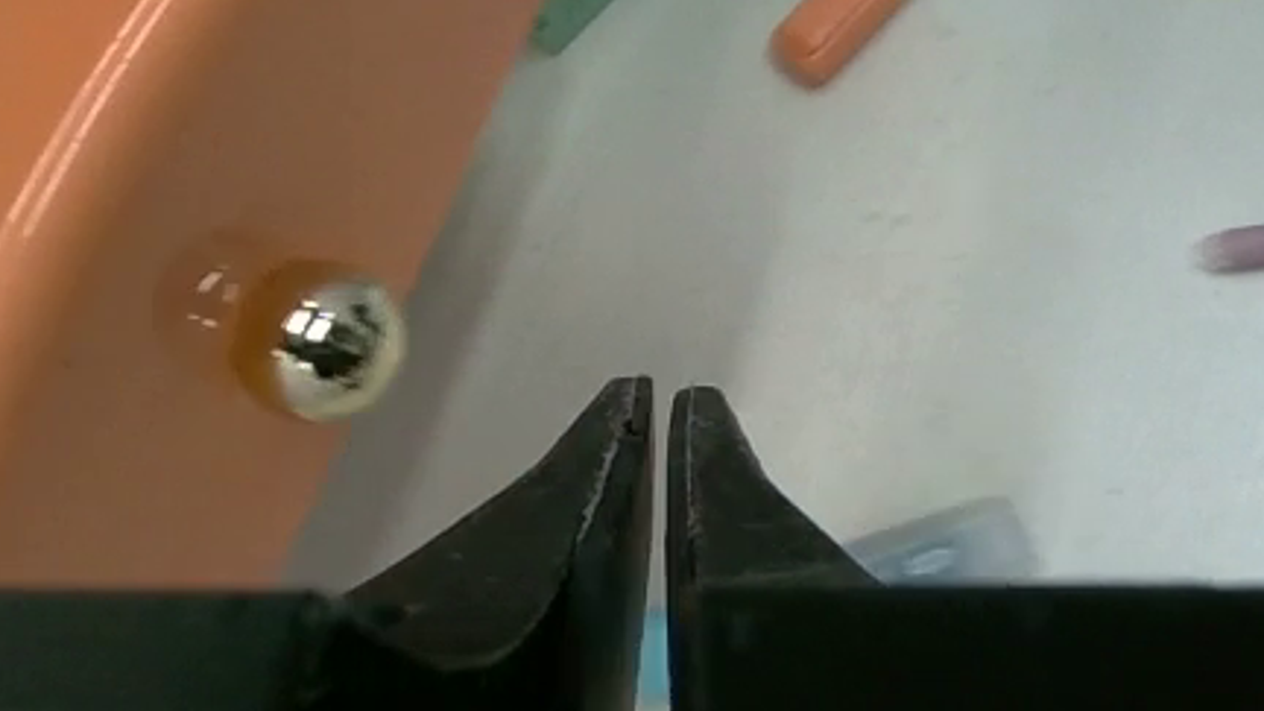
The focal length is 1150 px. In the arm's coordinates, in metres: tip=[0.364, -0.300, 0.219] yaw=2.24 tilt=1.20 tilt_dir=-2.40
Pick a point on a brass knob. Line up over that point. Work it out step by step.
Brass knob: pixel (320, 346)
Spot straight below the gripper: (819, 540)
Error right in the picture ≈ -0.044 m
Error up in the picture ≈ 0.008 m
Picture right, in the arm's axes = (cos(yaw), sin(yaw)) = (cos(2.24), sin(2.24)) = (-0.620, 0.784)
Picture up, in the arm's axes = (-sin(yaw), cos(yaw)) = (-0.784, -0.620)
Move = error right · picture right + error up · picture up = -0.044 · (-0.620, 0.784) + 0.008 · (-0.784, -0.620) = (0.021, -0.039) m
Goal = tip + move = (0.364, -0.300) + (0.021, -0.039) = (0.385, -0.339) m
Distance to move = √(0.021² + (-0.039)²) = 0.044 m
Lined up to begin with (within 0.02 m)? 0.044 ≥ 0.02, so no
